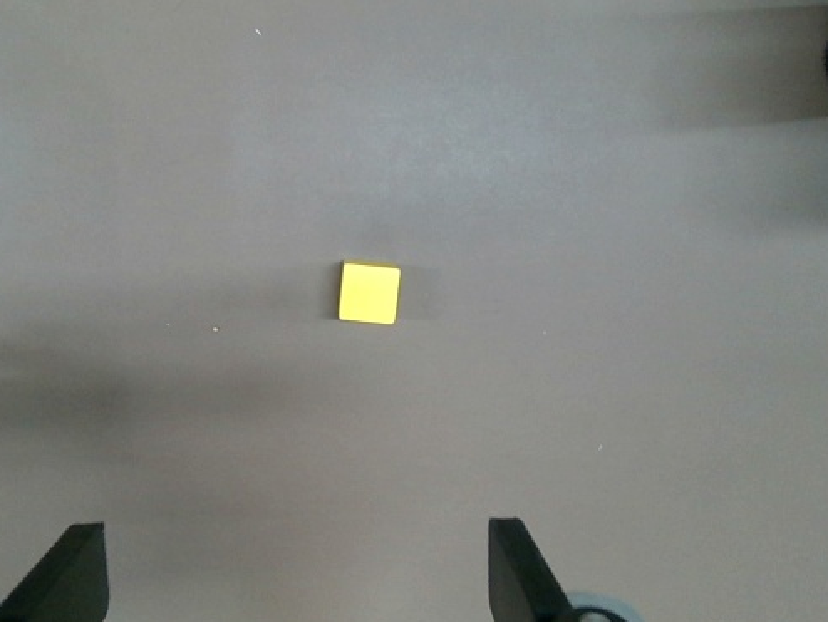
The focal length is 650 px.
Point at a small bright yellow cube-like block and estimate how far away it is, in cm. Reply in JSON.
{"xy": [367, 284], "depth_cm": 56.3}
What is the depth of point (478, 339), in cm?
61.5
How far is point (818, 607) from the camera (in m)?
0.651
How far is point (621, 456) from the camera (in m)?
0.630
